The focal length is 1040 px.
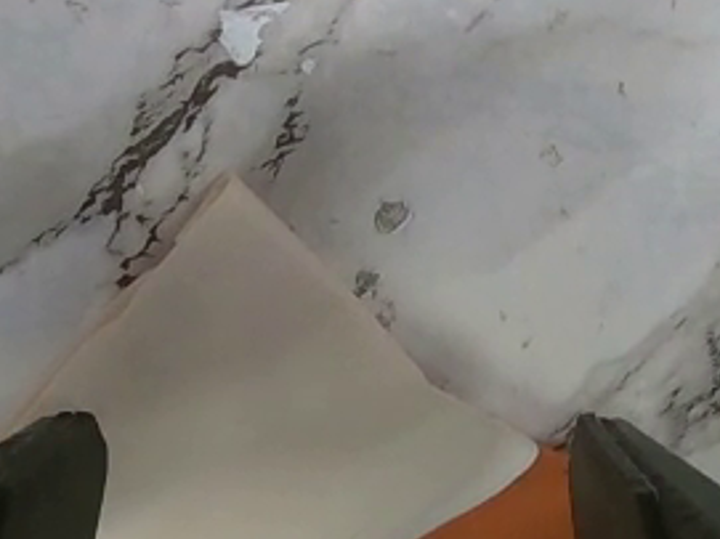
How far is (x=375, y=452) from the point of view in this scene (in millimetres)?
184

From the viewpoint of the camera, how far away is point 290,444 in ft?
0.584

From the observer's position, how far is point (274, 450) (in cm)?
17.7

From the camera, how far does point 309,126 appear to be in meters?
0.156

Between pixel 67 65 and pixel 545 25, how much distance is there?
0.235 feet

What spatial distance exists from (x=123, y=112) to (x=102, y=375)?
1.64 inches

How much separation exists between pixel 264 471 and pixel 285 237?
43 mm

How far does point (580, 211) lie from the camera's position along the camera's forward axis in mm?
178

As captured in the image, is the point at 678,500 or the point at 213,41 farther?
the point at 213,41

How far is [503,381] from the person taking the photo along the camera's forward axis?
0.187 meters

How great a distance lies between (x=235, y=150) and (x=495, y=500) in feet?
0.281

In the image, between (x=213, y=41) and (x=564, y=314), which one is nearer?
(x=213, y=41)

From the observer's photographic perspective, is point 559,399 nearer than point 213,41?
No

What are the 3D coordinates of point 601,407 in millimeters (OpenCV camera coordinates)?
(46, 26, 198)

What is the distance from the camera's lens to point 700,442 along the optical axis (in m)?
0.210

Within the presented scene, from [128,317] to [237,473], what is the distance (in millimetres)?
36

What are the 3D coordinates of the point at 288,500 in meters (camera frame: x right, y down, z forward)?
(-0.013, 0.041, 0.183)

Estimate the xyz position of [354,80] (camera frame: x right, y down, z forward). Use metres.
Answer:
(-0.001, -0.028, 0.155)

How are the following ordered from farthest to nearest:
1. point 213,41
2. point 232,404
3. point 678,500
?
point 232,404 > point 213,41 > point 678,500

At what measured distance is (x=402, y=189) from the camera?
165 mm

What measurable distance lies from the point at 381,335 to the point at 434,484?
33mm

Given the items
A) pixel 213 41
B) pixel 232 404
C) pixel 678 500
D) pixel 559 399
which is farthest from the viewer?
pixel 559 399

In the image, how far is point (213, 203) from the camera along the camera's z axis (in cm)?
15.6
